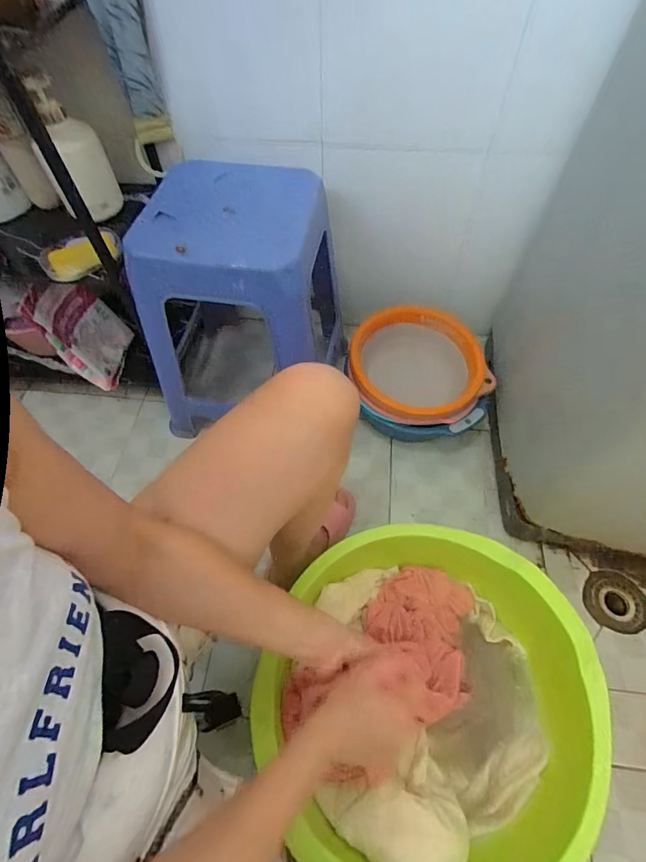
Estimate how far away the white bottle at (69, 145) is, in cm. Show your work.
Edges: (24, 76), (108, 220)
Actual size ≈ 26.4 cm
Size in pixels = √((108 − 24)² + (220 − 76)²) = 167 px
Focal length ≈ 420 px
Depth = focal length × actual size / size in pixels = 420 × 26.4 / 167 = 66.4 cm
